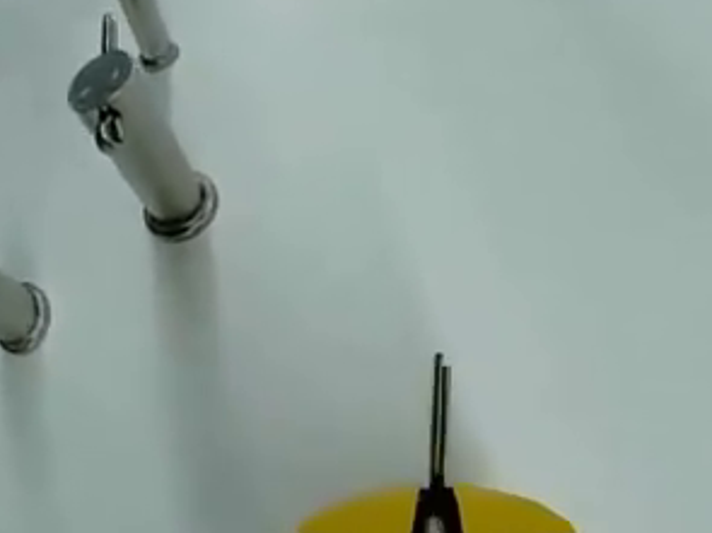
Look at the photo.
Q: Which is closer to the camera if you compare the cotter pin at (440, 418) and pixel (370, 157)?
A: The cotter pin at (440, 418).
Q: Estimate how far from the lens pixel (520, 49) is.
A: 7.7 in.
Q: Range to pixel (517, 387)?
A: 5.6 in.
Q: how far away is pixel (119, 218) from the camera in this shot
A: 6.7 in.
Q: Which of pixel (18, 49) and pixel (399, 218) is at the greater distance from the camera?
A: Pixel (18, 49).
Q: What distance is there between pixel (1, 278) and the cotter pin at (440, 418)?
A: 5.6 in.
Q: What's the depth to pixel (1, 278)?
A: 5.3 in.
Q: So how far is pixel (370, 157) from pixel (399, 218)?
A: 1.0 in.
